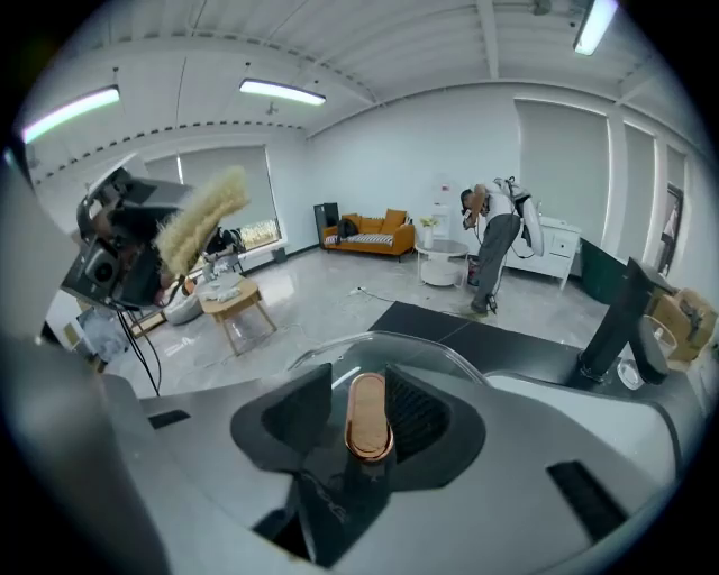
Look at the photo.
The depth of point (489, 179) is 1.81 meters.
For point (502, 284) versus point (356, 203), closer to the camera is point (502, 284).
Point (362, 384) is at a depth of 0.14 meters.
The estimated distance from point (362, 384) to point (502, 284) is 2.34 meters.
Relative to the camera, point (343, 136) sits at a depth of 2.77 meters.
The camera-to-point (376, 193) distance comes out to 2.95 meters.
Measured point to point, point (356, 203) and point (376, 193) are 0.52 meters apart.
